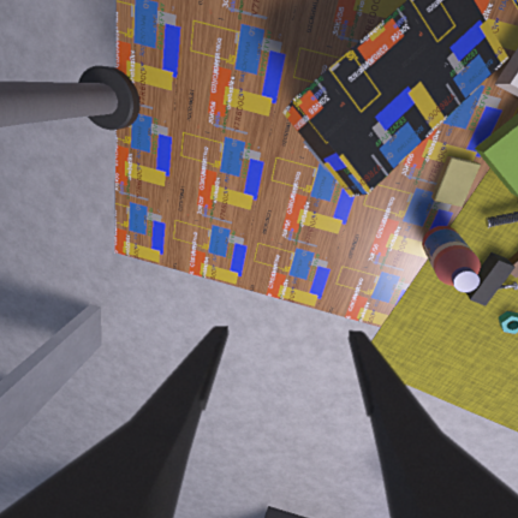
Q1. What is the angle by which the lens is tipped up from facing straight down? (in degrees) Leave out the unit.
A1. 30

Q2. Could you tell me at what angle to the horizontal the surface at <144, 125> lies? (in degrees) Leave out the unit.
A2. 0

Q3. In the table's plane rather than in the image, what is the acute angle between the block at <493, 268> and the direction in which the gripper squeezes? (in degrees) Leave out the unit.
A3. 72

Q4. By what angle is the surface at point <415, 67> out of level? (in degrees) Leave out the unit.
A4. 31

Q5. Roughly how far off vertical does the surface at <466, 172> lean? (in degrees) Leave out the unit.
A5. 90

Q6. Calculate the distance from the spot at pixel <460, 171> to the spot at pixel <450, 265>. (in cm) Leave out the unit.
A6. 13.7

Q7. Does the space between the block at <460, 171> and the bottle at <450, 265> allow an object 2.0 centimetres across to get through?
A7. Yes

